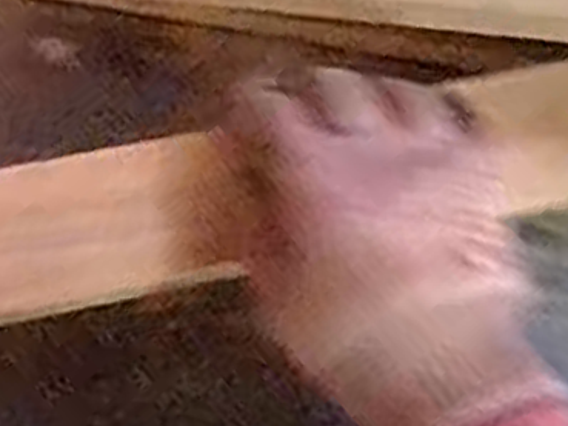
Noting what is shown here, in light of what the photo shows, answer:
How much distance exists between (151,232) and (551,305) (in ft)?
0.594

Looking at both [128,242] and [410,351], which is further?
[128,242]

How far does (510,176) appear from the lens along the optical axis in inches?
18.39

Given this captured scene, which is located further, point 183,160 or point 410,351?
point 183,160

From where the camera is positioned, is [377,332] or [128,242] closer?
[377,332]

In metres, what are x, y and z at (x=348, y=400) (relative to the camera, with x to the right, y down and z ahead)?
(0.022, 0.064, 0.370)

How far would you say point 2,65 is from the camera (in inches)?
52.86

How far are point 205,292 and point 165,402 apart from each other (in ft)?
0.154

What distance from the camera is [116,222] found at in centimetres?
43.7

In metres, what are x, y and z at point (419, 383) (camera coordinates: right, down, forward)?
(0.045, 0.057, 0.359)

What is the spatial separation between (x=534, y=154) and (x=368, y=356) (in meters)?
0.151

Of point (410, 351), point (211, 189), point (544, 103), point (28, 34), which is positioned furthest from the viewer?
point (28, 34)

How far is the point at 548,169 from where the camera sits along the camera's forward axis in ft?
1.545

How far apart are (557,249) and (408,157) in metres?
0.130

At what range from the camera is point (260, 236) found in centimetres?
41.0

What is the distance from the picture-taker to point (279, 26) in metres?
0.522

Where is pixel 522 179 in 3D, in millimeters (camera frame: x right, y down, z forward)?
(103, -15, 468)

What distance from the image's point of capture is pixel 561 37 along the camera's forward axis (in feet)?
1.611

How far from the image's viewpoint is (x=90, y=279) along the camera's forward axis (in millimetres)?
429

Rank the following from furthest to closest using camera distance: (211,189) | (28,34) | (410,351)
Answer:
(28,34) > (211,189) > (410,351)

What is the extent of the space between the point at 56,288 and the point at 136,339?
3.7 centimetres

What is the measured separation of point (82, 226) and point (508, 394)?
7.14 inches

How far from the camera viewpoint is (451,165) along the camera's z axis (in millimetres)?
396
